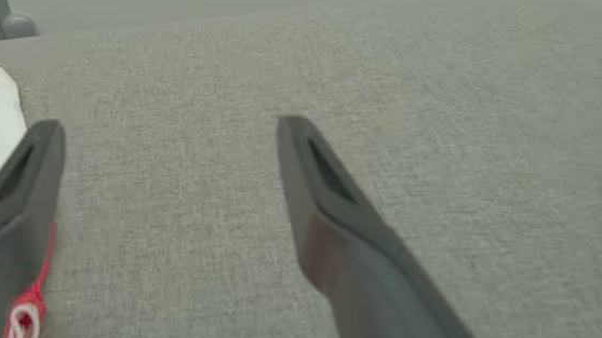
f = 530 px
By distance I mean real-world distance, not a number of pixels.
The distance of the spot at <587, 296> from the spot at <169, 38> is about 24.1 cm.
Along the camera's viewing axis, the spot at <0, 108> is 25.5 cm out.
Relative to the spot at <587, 296>, the spot at <169, 38> is further back by 11.7 cm.
The real-world distance between the spot at <596, 188> and the spot at <529, 34> is approximately 12.5 cm.
In camera coordinates, the spot at <82, 42> has a depth of 32.6 cm.
The estimated depth of the spot at <369, 293> from the camera is 8.1 cm.
The distance separating the spot at <0, 108> and the spot at <82, 42> is roughly 9.0 cm.
Between the spot at <529, 34> and the spot at <596, 188>, the one that comes first in depth is the spot at <596, 188>.
